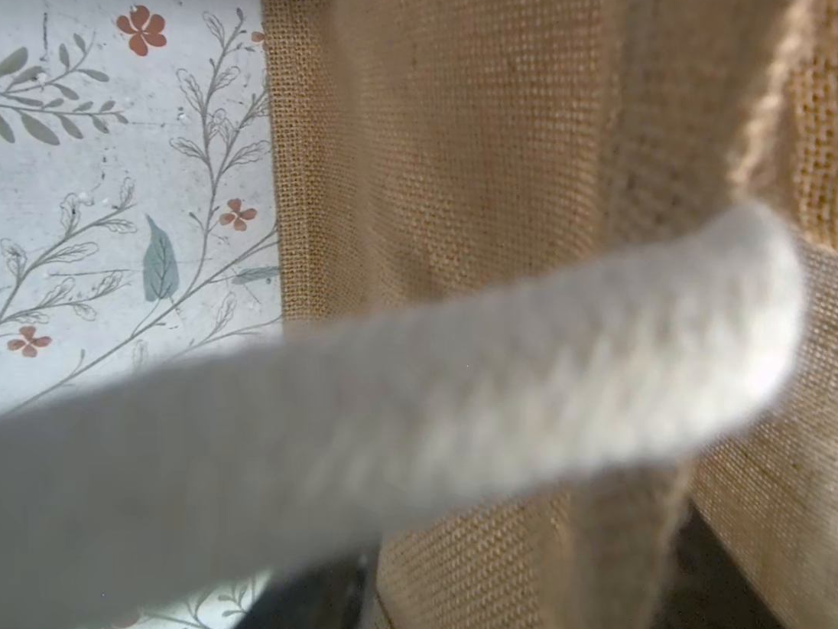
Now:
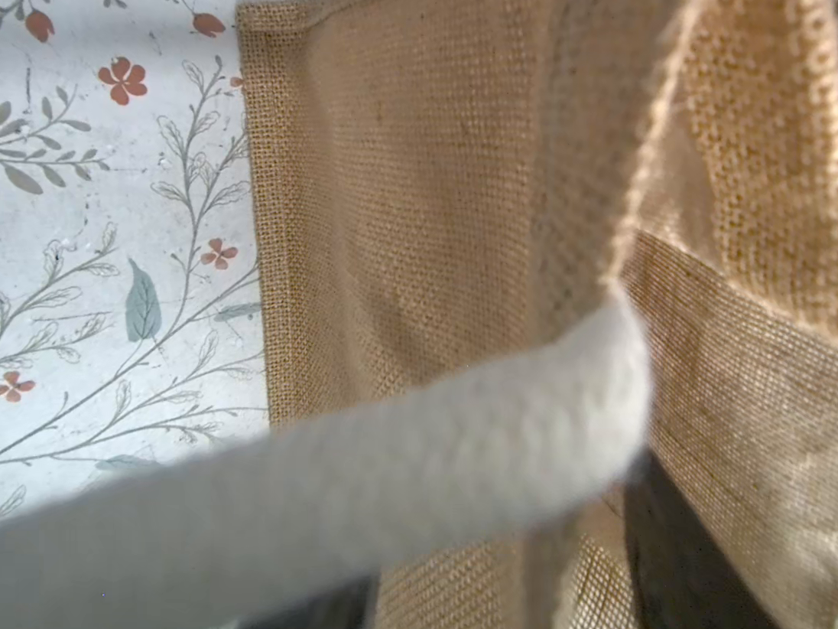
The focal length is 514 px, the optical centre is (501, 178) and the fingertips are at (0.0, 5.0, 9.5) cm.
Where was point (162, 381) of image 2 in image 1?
[179, 343]
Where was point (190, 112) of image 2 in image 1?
[210, 67]
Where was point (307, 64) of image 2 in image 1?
[332, 18]
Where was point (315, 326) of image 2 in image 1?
[334, 292]
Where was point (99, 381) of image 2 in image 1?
[115, 340]
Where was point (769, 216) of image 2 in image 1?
out of view
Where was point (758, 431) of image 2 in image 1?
[800, 409]
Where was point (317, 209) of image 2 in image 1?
[339, 170]
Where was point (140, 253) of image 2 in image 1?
[158, 211]
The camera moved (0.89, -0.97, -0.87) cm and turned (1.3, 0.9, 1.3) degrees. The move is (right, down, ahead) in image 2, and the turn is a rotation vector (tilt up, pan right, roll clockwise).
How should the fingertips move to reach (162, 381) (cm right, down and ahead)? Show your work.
Same point in image 1: (179, 343)
Lens distortion: small, but non-square pixels can throw off triangulation
Depth ~ 23.8 cm
Right of the camera ~ -15.8 cm
Down from the camera ~ 8.8 cm
Offset = (right, down, depth) - fingertips = (-15.8, 8.8, 23.8) - (0.0, 5.0, 9.5) = (-15.8, 3.8, 14.3) cm
Is that point where the fingertips would close? no
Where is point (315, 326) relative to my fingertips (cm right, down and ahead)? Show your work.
Same point in image 1: (334, 292)
Lens distortion: small, but non-square pixels can throw off triangulation
Depth ~ 24.4 cm
Right of the camera ~ -8.9 cm
Down from the camera ~ 6.6 cm
Offset = (right, down, depth) - fingertips = (-8.9, 6.6, 24.4) - (0.0, 5.0, 9.5) = (-8.9, 1.6, 14.9) cm
Is that point where the fingertips would close? no
